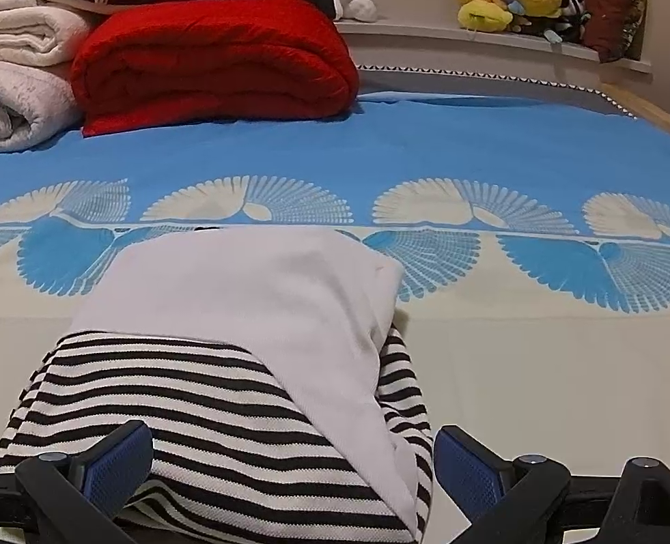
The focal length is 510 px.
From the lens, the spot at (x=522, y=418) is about 13.9 inches away.
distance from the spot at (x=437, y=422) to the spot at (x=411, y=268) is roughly 8.3 inches
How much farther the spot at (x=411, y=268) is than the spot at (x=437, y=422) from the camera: 7.1 inches.
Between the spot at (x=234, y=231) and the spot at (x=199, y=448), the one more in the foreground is the spot at (x=199, y=448).
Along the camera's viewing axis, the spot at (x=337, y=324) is 14.2 inches out.
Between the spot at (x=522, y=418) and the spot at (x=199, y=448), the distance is 9.3 inches.
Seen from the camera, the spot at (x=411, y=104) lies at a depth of 42.7 inches.
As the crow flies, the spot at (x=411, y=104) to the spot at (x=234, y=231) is 31.3 inches.
